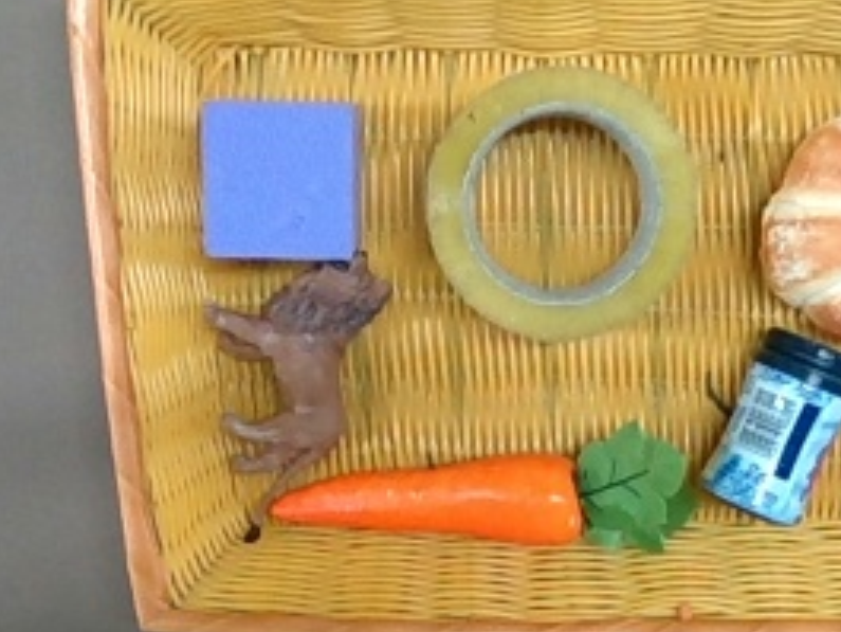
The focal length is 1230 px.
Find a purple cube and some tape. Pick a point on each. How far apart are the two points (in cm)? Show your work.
Purple cube: at (280, 163), depth ≈ 48.2 cm
Tape: at (598, 100), depth ≈ 49.5 cm
Gap in the image plane ≈ 12.9 cm
Depth gap = 49.5 - 48.2 = 1.3 cm
Total distance = sqrt(gap in the image plane^2 + depth gap^2) = sqrt(12.9^2 + 1.3^2) = 13.0 cm
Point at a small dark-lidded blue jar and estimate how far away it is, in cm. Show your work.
Location: (801, 392)
Opposite edges: (745, 510), (823, 343)
Apparent size = sqrt((823 - 745)^2 + (510 - 343)^2) = 184 px
Real size ≈ 7.8 cm
Depth = focal length * real size / apparent size = 1230 * 7.8 / 184 = 52.1 cm
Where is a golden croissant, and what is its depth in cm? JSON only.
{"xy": [839, 242], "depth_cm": 50.4}
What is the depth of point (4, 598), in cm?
58.9
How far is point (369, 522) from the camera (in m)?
0.560
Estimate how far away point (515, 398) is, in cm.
56.6
